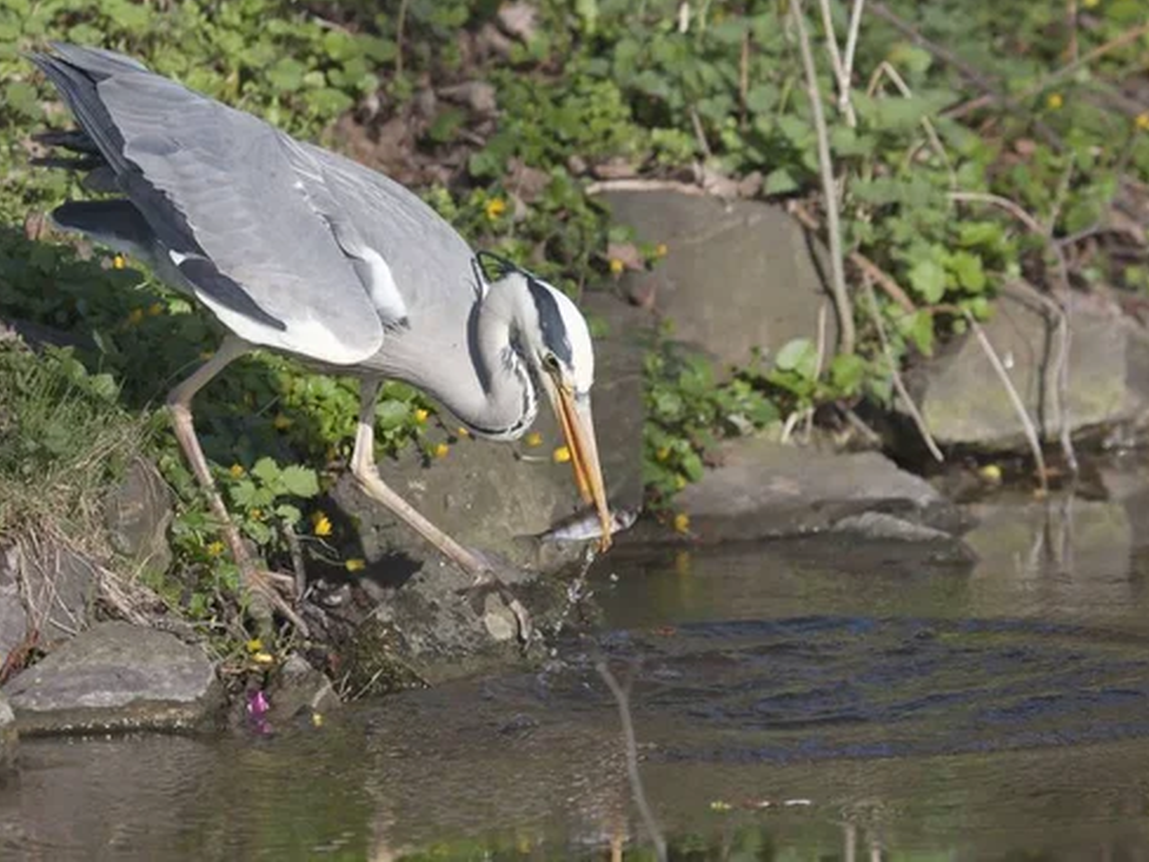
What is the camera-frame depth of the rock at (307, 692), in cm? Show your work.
Opposite edges: (266, 694), (337, 694)
Real size parallel to the image plane ≈ 18.7 cm
Size in pixels = 337 - 266 = 71 px
Focal length ≈ 4610 px
Distance = focal length × real size / size in pixels = 4610 × 18.7 / 71 = 1214.2 cm
